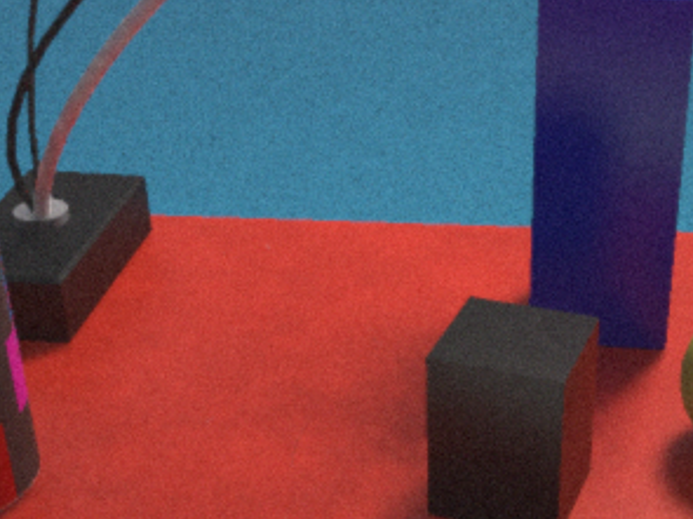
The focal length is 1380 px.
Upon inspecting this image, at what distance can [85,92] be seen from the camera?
0.571 metres

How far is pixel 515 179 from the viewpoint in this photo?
2693mm

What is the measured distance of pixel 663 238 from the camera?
0.567m

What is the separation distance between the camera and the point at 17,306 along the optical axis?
614 millimetres
